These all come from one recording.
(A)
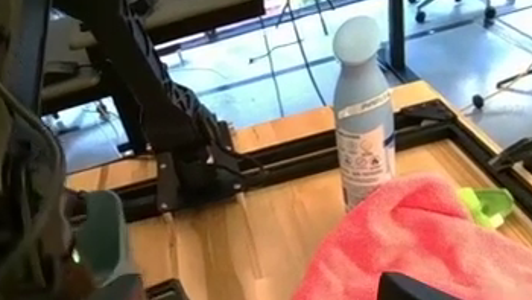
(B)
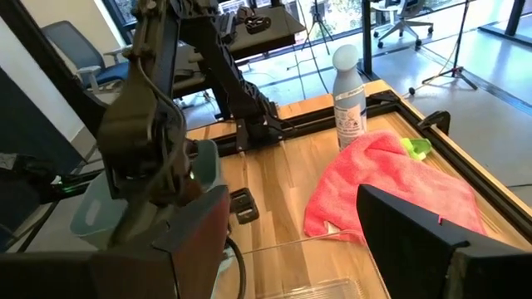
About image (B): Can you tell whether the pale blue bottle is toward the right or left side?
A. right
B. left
A

